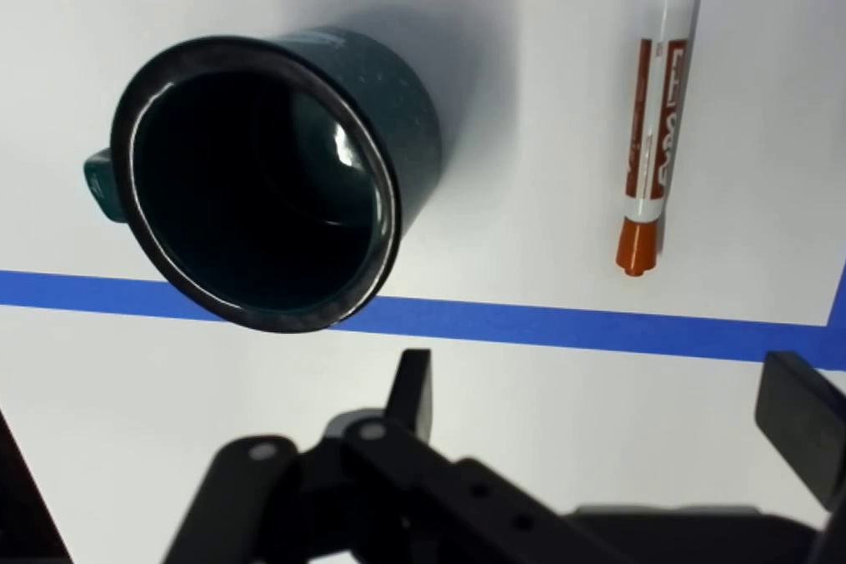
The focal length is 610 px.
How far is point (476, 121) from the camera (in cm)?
27.5
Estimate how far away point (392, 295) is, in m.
0.33
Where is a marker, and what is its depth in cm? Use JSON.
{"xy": [654, 133], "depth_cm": 25.6}
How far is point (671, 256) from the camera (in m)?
0.29
